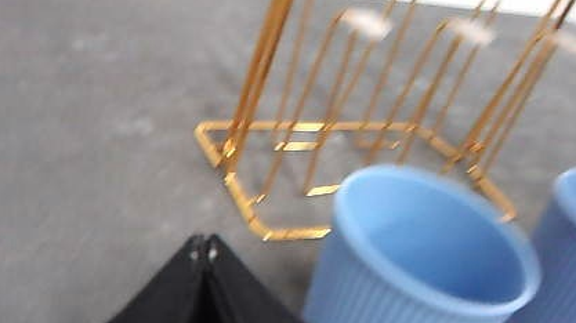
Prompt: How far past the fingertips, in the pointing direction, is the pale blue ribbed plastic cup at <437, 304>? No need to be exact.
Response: 79 mm

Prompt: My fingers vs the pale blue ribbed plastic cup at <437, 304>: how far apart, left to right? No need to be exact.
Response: 85 mm right

